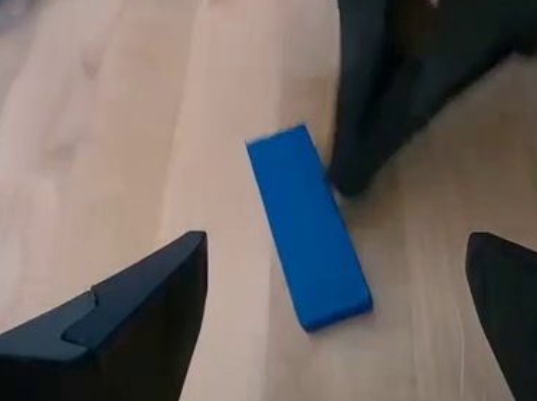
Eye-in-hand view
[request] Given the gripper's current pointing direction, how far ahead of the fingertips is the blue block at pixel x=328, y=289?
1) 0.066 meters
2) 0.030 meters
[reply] 2
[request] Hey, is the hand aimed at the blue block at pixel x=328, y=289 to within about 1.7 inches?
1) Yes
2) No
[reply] 1
